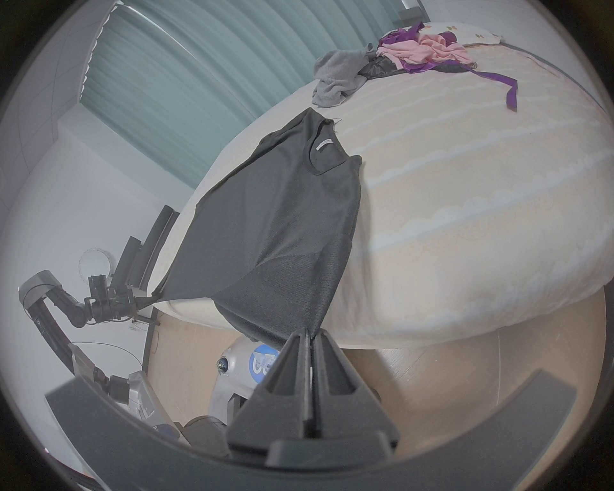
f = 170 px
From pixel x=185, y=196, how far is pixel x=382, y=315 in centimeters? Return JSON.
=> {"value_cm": 293.7}
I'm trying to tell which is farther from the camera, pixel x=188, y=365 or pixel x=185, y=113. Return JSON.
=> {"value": "pixel x=185, y=113"}
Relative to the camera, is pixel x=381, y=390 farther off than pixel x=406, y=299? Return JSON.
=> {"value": true}
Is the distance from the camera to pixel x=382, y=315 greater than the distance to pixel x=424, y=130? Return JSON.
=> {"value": false}
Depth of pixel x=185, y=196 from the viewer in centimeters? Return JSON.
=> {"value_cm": 216.4}
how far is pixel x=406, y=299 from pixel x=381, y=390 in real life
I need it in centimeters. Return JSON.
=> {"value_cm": 47.0}
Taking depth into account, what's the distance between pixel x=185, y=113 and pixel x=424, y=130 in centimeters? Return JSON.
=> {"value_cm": 225.1}
